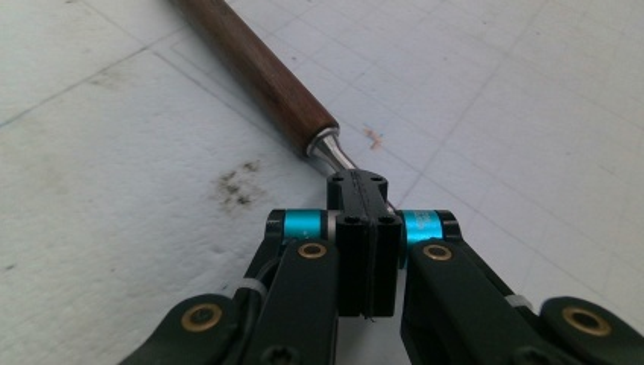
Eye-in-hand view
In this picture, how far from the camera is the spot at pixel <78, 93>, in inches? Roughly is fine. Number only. 5
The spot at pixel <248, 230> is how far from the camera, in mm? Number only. 106
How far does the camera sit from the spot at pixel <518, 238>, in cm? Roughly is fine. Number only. 12
